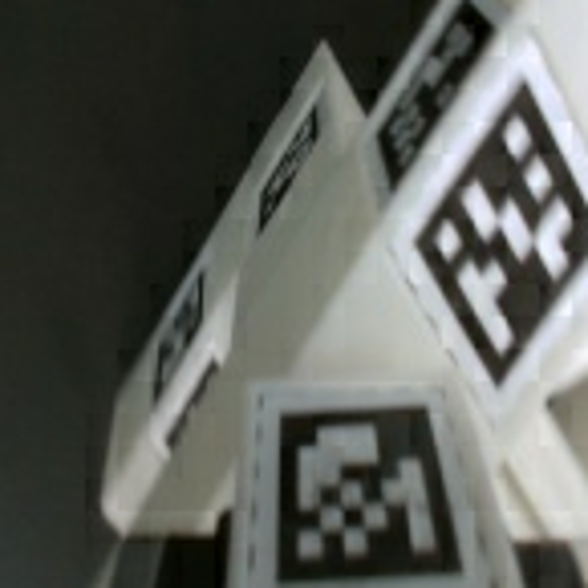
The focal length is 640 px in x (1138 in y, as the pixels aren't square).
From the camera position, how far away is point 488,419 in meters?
0.098

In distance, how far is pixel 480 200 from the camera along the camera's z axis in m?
0.090

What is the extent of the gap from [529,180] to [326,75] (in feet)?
0.278

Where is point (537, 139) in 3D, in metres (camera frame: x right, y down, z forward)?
(0.034, -0.012, 0.088)

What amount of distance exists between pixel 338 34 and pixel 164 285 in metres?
0.070

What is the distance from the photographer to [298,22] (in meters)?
0.183

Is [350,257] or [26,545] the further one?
[26,545]

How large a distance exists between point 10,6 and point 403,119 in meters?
0.129

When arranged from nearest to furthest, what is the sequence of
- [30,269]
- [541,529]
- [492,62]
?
[492,62]
[541,529]
[30,269]

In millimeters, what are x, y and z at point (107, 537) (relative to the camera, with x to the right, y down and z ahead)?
(-63, 46, 223)

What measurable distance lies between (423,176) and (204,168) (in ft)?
0.372

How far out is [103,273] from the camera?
0.660 feet

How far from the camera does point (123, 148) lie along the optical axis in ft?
0.629

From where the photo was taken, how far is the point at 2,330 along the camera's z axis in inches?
8.09

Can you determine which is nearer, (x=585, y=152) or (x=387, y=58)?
(x=585, y=152)

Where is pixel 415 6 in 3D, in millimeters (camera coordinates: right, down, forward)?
(35, -47, 182)

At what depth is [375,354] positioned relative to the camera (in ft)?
0.314

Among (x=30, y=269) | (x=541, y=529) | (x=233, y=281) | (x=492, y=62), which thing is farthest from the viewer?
(x=30, y=269)

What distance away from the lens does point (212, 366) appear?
172 mm

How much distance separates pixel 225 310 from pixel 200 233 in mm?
35

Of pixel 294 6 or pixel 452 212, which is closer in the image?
pixel 452 212

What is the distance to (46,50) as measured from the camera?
185 millimetres
